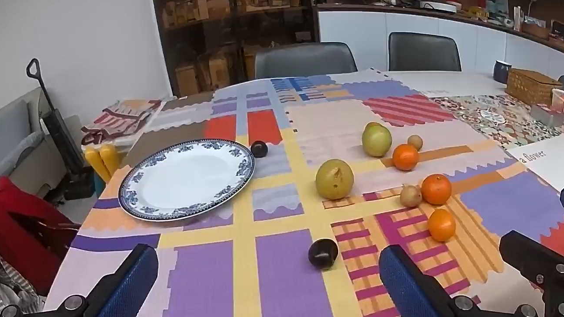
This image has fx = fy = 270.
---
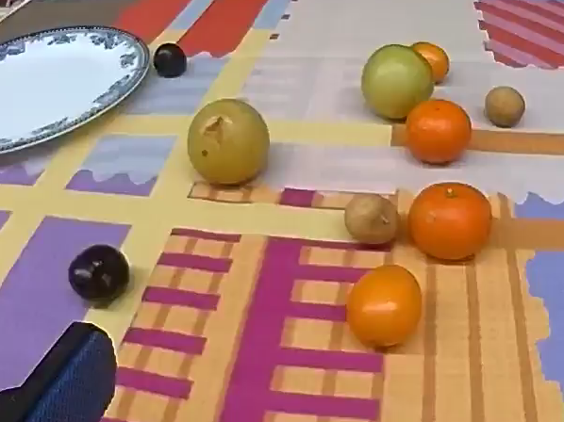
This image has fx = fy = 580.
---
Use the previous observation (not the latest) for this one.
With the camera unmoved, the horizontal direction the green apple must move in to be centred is left.
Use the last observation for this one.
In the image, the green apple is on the right.
